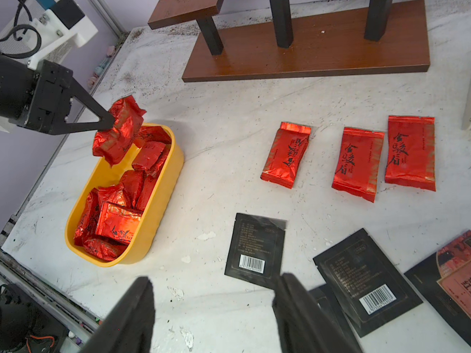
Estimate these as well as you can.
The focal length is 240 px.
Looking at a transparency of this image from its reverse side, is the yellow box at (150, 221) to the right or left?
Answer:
right
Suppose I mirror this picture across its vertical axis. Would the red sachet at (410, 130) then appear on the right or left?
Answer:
left
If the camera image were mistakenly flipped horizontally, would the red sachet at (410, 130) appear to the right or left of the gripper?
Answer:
left
